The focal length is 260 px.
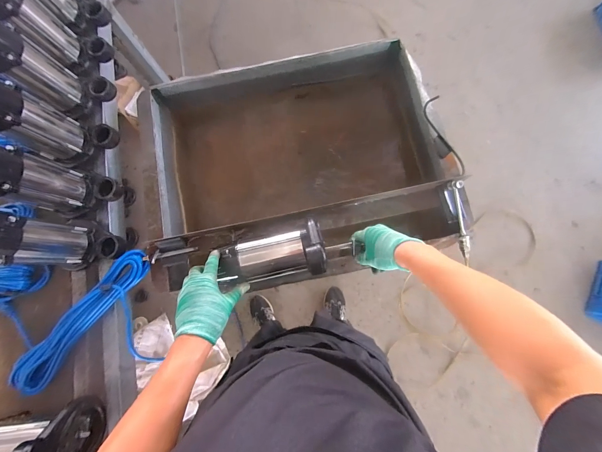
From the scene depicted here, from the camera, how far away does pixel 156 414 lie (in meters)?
0.343

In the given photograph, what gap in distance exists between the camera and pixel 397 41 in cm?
70.8

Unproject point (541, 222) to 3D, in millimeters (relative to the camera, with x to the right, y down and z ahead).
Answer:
(1219, -20, 1328)

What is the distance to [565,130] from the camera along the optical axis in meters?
1.282

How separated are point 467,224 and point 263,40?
1.586m

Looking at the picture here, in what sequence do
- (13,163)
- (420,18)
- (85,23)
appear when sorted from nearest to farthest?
(13,163) → (85,23) → (420,18)

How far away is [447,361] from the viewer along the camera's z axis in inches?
48.61

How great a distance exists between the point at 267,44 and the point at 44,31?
4.029 feet

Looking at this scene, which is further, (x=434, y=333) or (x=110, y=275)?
(x=434, y=333)

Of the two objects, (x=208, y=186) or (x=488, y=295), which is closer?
(x=488, y=295)

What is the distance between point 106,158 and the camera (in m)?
0.675

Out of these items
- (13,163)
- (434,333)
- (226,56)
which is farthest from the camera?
(226,56)

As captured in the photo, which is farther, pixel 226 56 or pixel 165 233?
pixel 226 56

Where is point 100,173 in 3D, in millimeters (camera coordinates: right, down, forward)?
(-499, -130, 651)

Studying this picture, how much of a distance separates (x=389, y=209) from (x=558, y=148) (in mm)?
1325

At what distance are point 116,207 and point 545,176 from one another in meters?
1.836

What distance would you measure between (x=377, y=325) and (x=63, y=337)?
1178 millimetres

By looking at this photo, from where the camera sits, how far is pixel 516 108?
1.287 m

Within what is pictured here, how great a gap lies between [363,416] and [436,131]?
62.0 cm

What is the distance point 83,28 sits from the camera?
70.5 cm

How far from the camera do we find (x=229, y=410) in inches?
11.32

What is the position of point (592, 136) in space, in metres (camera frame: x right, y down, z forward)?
(1.451, -0.445, 1.302)

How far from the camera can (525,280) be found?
1308 mm
